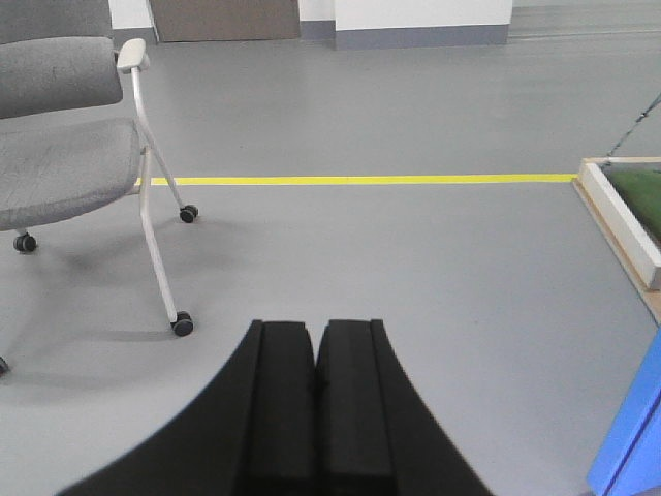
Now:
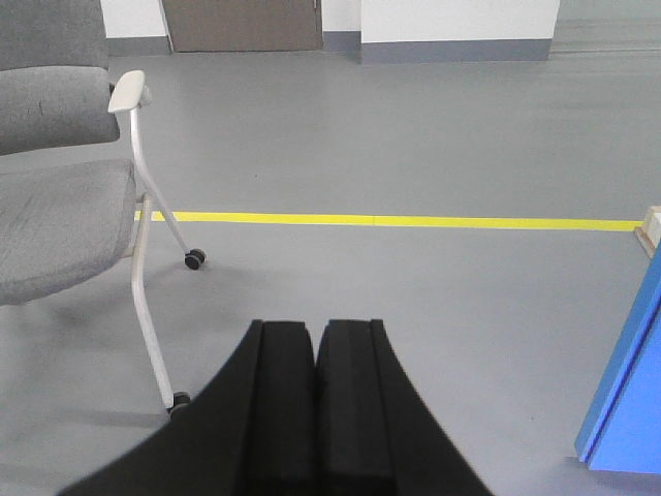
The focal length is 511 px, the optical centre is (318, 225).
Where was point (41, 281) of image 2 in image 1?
[68, 204]
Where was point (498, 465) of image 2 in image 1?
[445, 354]
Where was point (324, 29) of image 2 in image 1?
[301, 19]
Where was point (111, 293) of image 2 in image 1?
[115, 244]
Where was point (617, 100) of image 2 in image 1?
[566, 76]
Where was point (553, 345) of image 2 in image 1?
[495, 268]
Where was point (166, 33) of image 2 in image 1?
[152, 24]
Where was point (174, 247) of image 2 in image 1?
[170, 206]
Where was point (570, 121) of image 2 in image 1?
[523, 94]
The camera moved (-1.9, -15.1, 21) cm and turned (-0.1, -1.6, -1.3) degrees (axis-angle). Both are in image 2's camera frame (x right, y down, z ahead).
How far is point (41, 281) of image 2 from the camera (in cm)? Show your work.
In image 1: (68, 204)
Lens distortion: small
Without the rotation = (68, 204) rotated by (0.1, 1.6, 1.3) degrees = (86, 198)
Shift in y = 198 - 281 = -83 px
Pixels from centre = 198 - 225 = -27 px
Depth = (focal length * move down - pixels from centre * move ahead) / shift = (511 * (-15.1) - (-27) * 21) / (-83) = (-7716.1 - (-567)) / (-83) = -7149.1 / (-83) = 86.1 cm
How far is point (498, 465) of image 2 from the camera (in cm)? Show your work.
In image 1: (445, 354)
Lens distortion: small
Without the rotation = (445, 354) rotated by (0.1, 1.6, 1.3) degrees = (457, 357)
Shift in y = 357 - 465 = -108 px
Pixels from centre = 357 - 225 = 132 px
Depth = (focal length * move down - pixels from centre * move ahead) / shift = (511 * (-15.1) - 132 * 21) / (-108) = (-7716.1 - 2772) / (-108) = -10488.1 / (-108) = 97.1 cm
